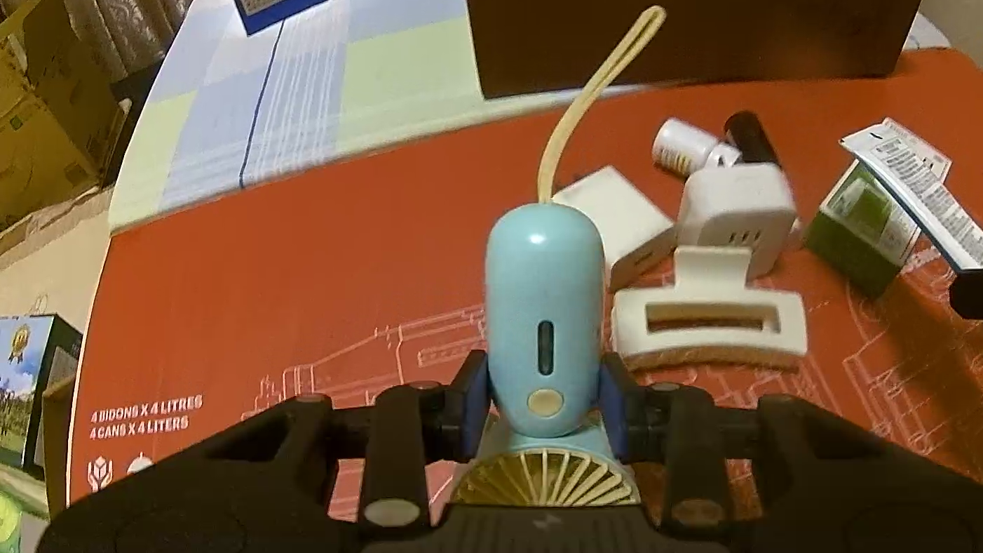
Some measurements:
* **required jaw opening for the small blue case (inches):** 1.2
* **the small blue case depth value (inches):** 5.0
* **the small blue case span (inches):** 2.4
